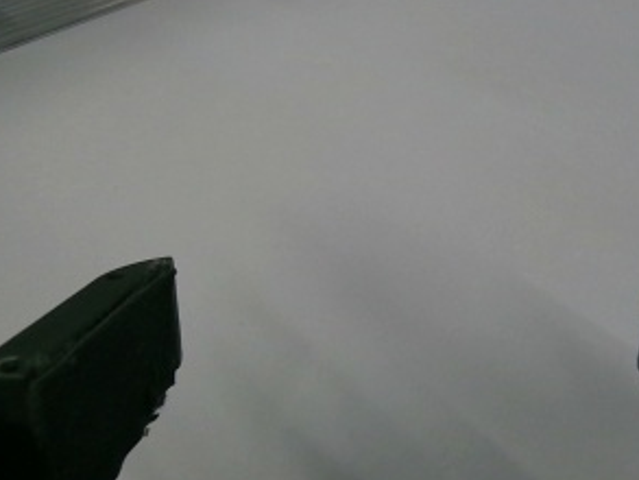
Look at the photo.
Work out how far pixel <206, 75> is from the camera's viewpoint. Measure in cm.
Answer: 26.5 centimetres
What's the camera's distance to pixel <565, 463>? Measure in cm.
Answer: 11.8 centimetres
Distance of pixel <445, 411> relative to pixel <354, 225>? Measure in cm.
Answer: 7.7 centimetres
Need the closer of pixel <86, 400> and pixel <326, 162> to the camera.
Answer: pixel <86, 400>
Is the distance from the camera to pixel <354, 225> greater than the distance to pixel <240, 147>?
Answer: no
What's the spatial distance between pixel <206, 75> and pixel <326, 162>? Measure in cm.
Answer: 10.3 centimetres
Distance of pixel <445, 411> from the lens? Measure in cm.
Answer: 13.1 centimetres
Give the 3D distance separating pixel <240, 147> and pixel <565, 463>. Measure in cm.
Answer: 17.4 centimetres
